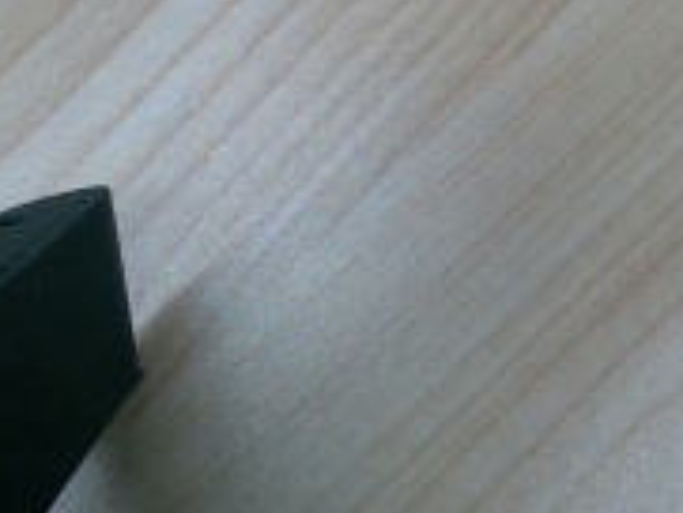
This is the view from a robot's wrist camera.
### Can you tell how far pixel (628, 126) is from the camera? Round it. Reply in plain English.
Pixel (628, 126) has a depth from the camera of 0.10 m.

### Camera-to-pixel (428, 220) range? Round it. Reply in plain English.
From the viewpoint of this photo, pixel (428, 220) is 0.10 m away.

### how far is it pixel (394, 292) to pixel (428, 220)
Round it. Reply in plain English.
Between pixel (394, 292) and pixel (428, 220), the distance is 0.01 m.

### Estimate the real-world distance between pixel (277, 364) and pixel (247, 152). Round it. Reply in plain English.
Between pixel (277, 364) and pixel (247, 152), the distance is 0.03 m.

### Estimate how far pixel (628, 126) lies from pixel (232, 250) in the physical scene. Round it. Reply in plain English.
Straight-line distance, pixel (232, 250) to pixel (628, 126): 0.05 m.

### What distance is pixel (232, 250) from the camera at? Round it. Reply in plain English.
The estimated depth of pixel (232, 250) from the camera is 0.11 m.

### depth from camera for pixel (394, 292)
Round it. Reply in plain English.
By my estimate, pixel (394, 292) is 0.10 m from the camera.

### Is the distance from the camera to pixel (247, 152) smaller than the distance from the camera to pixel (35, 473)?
No

